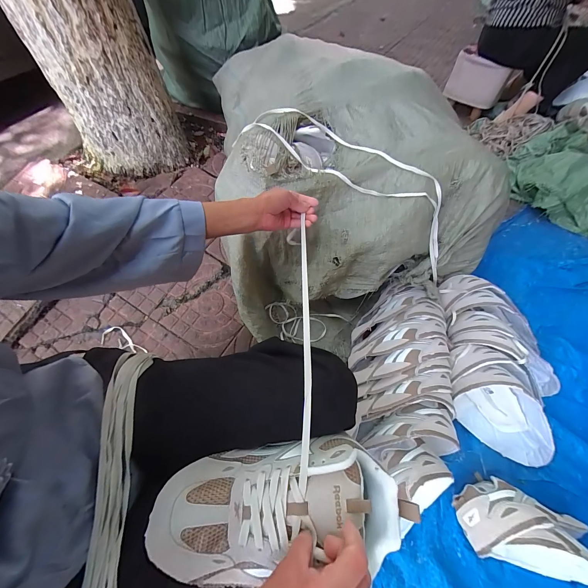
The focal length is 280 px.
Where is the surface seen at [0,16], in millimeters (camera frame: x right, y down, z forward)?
(-1317, -1243, 1237)

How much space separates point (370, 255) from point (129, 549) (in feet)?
1.83

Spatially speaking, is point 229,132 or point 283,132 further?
point 229,132

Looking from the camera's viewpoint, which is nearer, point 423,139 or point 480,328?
point 423,139

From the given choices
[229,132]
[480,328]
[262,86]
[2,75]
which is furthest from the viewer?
[2,75]

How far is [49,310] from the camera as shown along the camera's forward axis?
0.79m

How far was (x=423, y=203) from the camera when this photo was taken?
55.2 centimetres

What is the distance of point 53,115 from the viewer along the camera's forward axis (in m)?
1.68

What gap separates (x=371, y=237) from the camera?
1.851 ft

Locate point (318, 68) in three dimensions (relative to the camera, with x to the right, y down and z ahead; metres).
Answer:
(0.062, -0.567, 0.692)

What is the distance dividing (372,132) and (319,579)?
0.72 metres

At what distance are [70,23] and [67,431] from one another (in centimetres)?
93.1

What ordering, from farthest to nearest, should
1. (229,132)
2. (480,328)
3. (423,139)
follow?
(229,132)
(480,328)
(423,139)

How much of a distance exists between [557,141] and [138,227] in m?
1.61

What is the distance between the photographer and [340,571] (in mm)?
202

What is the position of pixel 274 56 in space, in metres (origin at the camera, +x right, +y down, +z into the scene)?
(-0.058, -0.711, 0.825)

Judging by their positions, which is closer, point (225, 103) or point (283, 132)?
point (283, 132)

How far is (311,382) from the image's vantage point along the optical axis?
31.4 centimetres

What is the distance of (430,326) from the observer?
63.5 cm

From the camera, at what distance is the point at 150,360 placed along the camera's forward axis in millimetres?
394

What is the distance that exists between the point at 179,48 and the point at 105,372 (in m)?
1.22

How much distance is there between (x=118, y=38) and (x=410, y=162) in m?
0.82

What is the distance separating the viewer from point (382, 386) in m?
0.60
